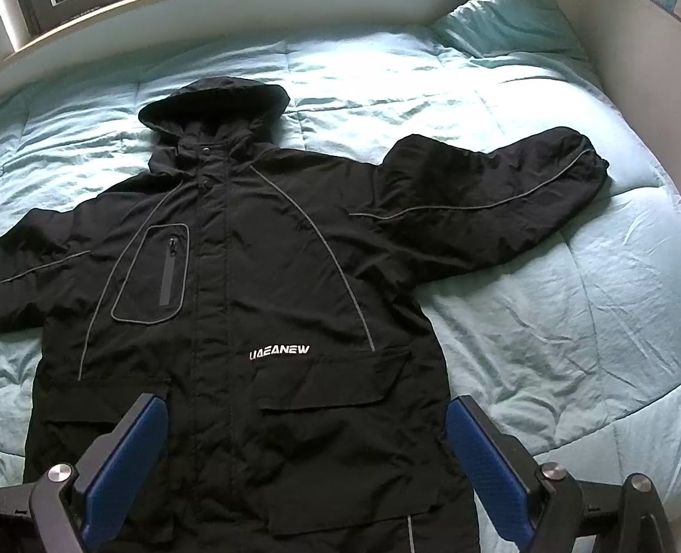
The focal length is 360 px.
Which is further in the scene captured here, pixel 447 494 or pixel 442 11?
pixel 442 11

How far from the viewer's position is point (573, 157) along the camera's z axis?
469 mm

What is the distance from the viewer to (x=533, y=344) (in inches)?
15.88

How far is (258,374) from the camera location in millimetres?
359

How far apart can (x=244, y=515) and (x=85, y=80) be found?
3.342 feet

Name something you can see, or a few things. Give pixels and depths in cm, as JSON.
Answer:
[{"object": "black jacket", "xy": [248, 330], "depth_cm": 39.1}, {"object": "bed", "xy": [600, 330], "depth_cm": 39.5}, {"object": "sleeve", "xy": [496, 186], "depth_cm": 50.3}]

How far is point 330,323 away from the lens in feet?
1.301

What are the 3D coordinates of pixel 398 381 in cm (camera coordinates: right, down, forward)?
(6.4, 11.3, 37.2)

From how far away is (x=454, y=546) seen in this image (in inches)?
10.58

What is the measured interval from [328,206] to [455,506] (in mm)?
406

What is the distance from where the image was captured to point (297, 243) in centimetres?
45.5

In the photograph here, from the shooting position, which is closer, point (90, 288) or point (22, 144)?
point (90, 288)

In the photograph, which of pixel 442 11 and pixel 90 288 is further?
pixel 442 11

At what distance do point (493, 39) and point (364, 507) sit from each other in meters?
0.969

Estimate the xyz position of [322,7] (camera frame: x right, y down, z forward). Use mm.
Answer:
(-27, -681, 704)

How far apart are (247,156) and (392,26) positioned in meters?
0.606

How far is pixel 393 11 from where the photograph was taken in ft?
2.435

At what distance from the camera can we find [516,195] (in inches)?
19.22
